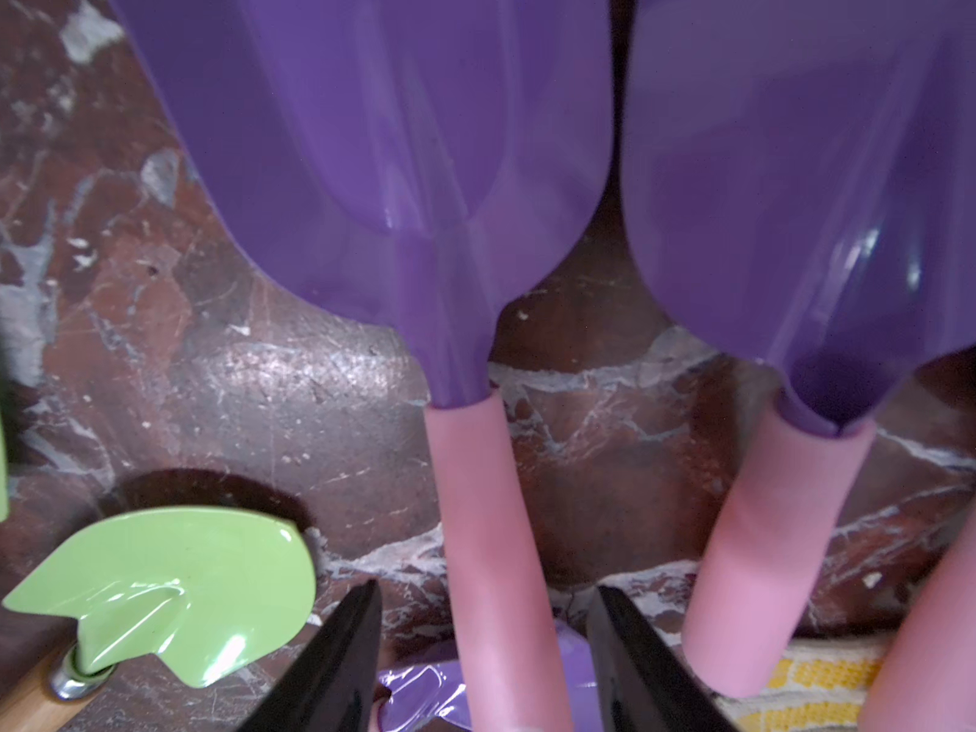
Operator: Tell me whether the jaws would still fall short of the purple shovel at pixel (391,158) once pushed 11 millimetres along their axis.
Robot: Yes
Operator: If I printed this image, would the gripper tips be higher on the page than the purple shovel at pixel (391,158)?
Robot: No
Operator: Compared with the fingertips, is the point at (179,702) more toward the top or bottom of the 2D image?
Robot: Bottom
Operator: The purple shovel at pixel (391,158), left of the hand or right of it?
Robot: Left
